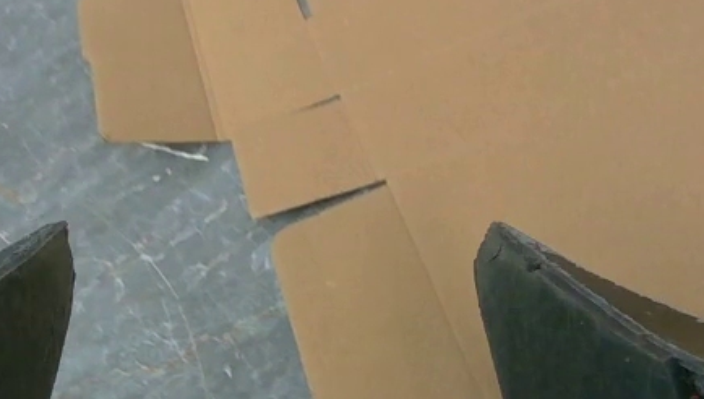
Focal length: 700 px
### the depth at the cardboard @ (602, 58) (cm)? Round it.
From where the picture was taken, the cardboard @ (602, 58) is about 32 cm away.

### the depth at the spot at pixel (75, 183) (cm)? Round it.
From where the picture was taken, the spot at pixel (75, 183) is about 36 cm away.

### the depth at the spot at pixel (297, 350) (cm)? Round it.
From where the picture was taken, the spot at pixel (297, 350) is about 28 cm away.

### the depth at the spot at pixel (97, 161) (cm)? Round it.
From where the picture was taken, the spot at pixel (97, 161) is about 36 cm away.

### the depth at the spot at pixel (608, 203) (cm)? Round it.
From where the picture was taken, the spot at pixel (608, 203) is about 29 cm away.

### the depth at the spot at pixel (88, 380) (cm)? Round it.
From where the picture was taken, the spot at pixel (88, 380) is about 30 cm away.

